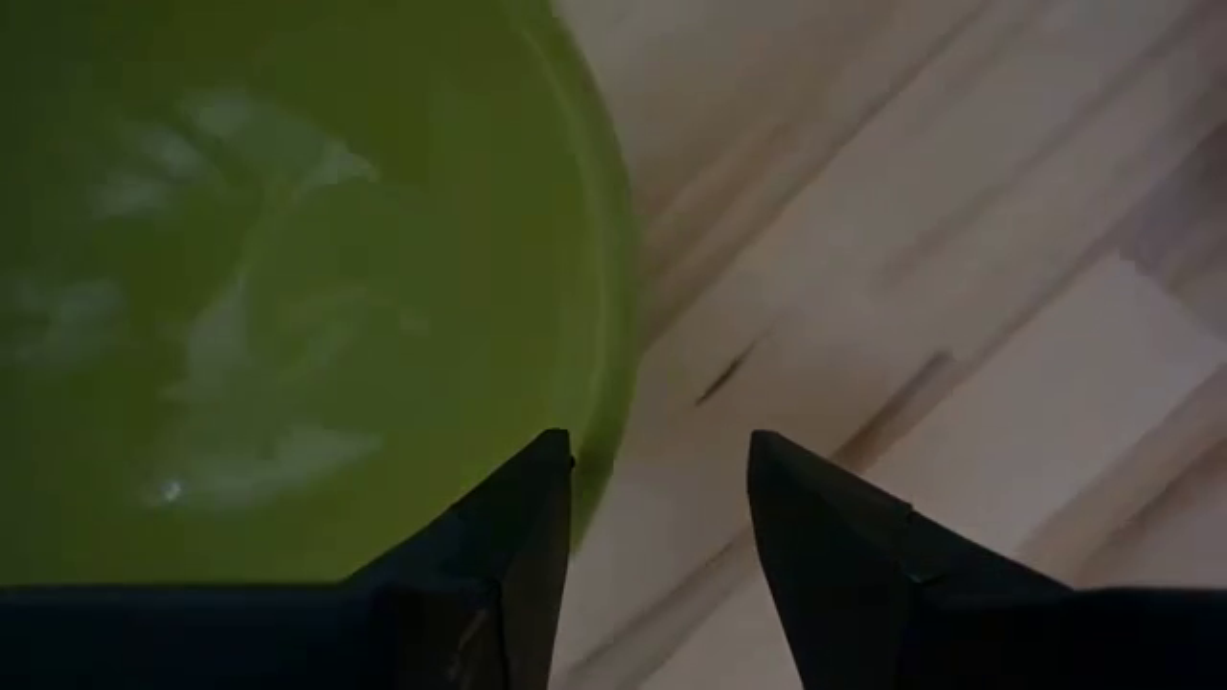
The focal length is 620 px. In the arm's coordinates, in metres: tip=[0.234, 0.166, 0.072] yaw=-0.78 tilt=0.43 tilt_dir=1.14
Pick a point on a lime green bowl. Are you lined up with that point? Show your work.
Lime green bowl: at (317, 211)
Where the gripper would land: (693, 428)
Error right in the image ≈ -0.104 m
Error up in the image ≈ 0.062 m
Image right, in the arm's axes = (cos(yaw), sin(yaw)) = (cos(-0.78), sin(-0.78)) = (0.711, -0.703)
Image up, in the arm's axes = (-sin(yaw), cos(yaw)) = (0.703, 0.711)
Move = error right · image right + error up · image up = -0.104 · (0.711, -0.703) + 0.062 · (0.703, 0.711) = (-0.030, 0.117) m
New position = tip + move = (0.234, 0.166) + (-0.030, 0.117) = (0.204, 0.283) m
Distance to move = √((-0.030)² + 0.117²) = 0.121 m
Lined up (within 0.02 m)? 0.121 ≥ 0.02, so no
